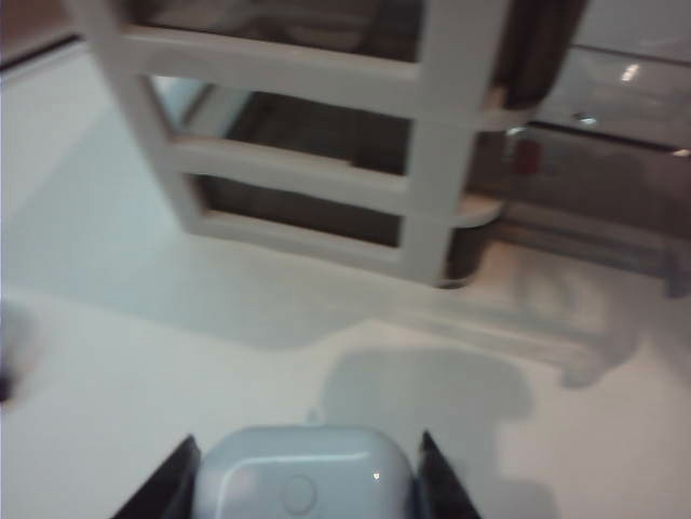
Camera-to-earphone case located at column 306, row 483 range? From the lens, the earphone case located at column 306, row 483 is about 81 mm away.
Can you tell how far pixel column 390, row 306 is from the camera? The distance between the lens and pixel column 390, row 306 is 229 mm.
What's the depth of pixel column 387, row 342 in this frame? Measured from the camera, pixel column 387, row 342 is 220 mm away.
camera to pixel column 7, row 250 distance pls The camera is separated from pixel column 7, row 250 by 256 mm.
